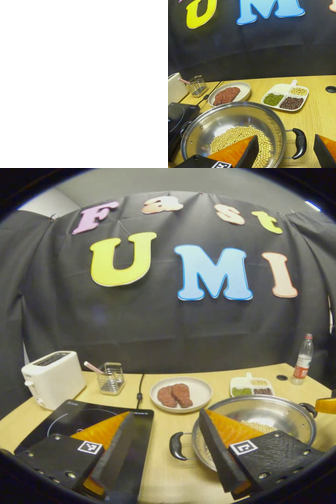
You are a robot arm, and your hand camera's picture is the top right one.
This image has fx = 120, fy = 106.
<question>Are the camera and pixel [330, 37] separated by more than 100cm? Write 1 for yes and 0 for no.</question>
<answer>0</answer>
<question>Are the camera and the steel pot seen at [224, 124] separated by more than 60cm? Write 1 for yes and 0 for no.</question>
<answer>0</answer>
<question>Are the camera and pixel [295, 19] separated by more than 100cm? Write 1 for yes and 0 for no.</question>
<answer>0</answer>
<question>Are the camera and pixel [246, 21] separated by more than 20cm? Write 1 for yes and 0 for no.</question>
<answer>1</answer>
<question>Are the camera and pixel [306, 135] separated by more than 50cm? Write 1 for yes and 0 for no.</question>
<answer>0</answer>
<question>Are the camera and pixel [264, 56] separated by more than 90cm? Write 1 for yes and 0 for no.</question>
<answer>0</answer>
